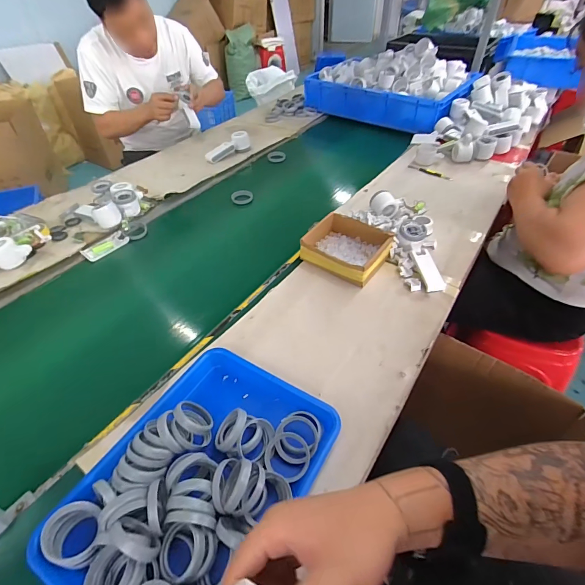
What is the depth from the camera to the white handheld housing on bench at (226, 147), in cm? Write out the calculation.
Opposite edges: (204, 156), (250, 140)
Actual span across the view: about 16.9 cm
Span in pixels = sqrt((250 - 204)^2 + (156 - 140)^2) = 49 px
Focal length: about 350 px
Depth = focal length * actual span / span in pixels = 350 * 16.9 / 49 = 120.7 cm
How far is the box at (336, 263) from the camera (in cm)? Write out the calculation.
Opposite edges: (309, 229), (382, 264)
Actual span across the view: about 17.8 cm
Span in pixels = sqrt((382 - 309)^2 + (264 - 229)^2) = 81 px
Depth = focal length * actual span / span in pixels = 350 * 17.8 / 81 = 76.9 cm
